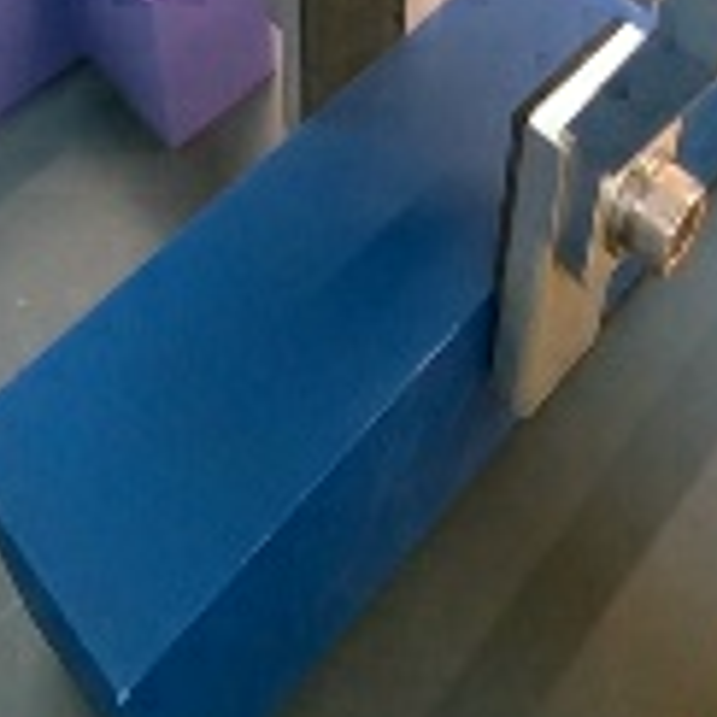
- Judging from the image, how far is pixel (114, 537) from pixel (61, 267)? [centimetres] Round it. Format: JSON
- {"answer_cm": 8}
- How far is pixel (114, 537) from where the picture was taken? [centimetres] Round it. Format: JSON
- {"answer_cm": 12}
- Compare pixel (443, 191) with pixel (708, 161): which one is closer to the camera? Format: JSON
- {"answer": "pixel (443, 191)"}
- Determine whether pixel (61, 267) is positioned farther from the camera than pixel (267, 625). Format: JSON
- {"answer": true}
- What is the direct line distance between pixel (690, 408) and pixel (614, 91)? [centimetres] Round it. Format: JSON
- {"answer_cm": 7}
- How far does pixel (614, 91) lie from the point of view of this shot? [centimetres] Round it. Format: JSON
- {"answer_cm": 12}
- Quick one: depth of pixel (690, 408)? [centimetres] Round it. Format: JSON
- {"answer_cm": 17}
